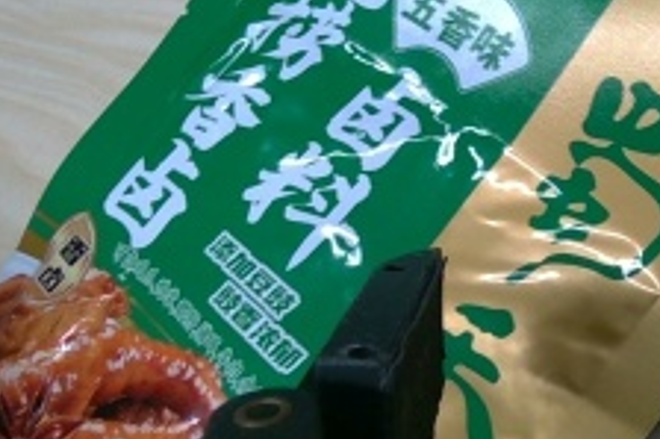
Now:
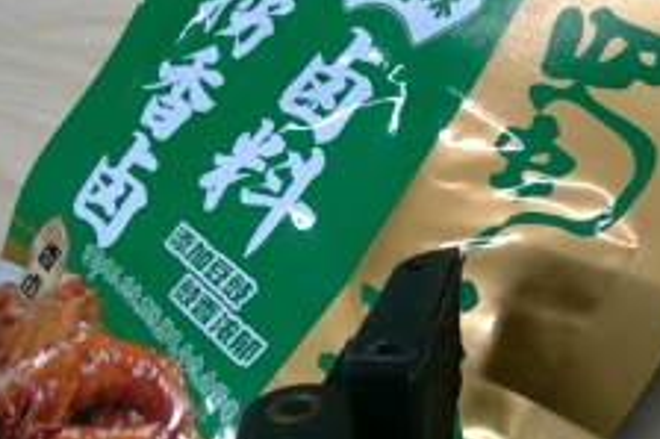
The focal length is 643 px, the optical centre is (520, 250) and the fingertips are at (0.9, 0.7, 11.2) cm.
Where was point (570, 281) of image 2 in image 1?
[599, 317]
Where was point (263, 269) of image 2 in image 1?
[306, 283]
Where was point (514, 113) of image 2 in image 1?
[554, 164]
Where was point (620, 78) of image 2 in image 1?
[653, 144]
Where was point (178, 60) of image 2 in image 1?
[222, 75]
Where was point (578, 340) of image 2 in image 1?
[604, 369]
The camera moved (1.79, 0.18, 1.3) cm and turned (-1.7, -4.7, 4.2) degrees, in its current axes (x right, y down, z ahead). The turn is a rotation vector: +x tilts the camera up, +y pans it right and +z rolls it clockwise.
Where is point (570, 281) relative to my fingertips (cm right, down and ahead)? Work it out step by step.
Match in image 1: (599, 317)
Lens distortion: small
With the camera's turn undone = (599, 317) rotated by (1.7, 4.7, -4.2) degrees = (657, 291)
Shift in x = 657 - 570 = 87 px
Pixels from centre = 657 - 520 = 137 px
Depth = (focal length × move right - pixels from centre × move ahead) / shift = (643 × 1.79 - 137 × 1.3) / 87 = (1150.97 - 178.1) / 87 = 972.87 / 87 = 11.2 cm
Right of the camera = (x - centre x) × depth / focal length = (570 - 520) × 11.2 / 643 = 0.9 cm
Down from the camera = (y - centre y) × depth / focal length = (281 - 250) × 11.2 / 643 = 0.5 cm
Offset = (right, down, depth) - fingertips = (0.9, 0.5, 11.2) - (0.9, 0.7, 11.2) = (0.0, -0.2, 0.0) cm
Would the fingertips close on that exact spot? yes
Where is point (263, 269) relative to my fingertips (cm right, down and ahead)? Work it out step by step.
Match in image 1: (306, 283)
Lens distortion: small
With the camera's turn undone = (306, 283) rotated by (1.7, 4.7, -4.2) degrees = (366, 277)
Shift in x = 366 - 263 = 103 px
Pixels from centre = 366 - 520 = -154 px
Depth = (focal length × move right - pixels from centre × move ahead) / shift = (643 × 1.79 - (-154) × 1.3) / 103 = (1150.97 - (-200.2)) / 103 = 1351.17 / 103 = 13.1 cm
Right of the camera = (x - centre x) × depth / focal length = (263 - 520) × 13.1 / 643 = -5.2 cm
Down from the camera = (y - centre y) × depth / focal length = (269 - 250) × 13.1 / 643 = 0.4 cm
Offset = (right, down, depth) - fingertips = (-5.2, 0.4, 13.1) - (0.9, 0.7, 11.2) = (-6.1, -0.3, 1.9) cm
Would the fingertips close on that exact spot? no
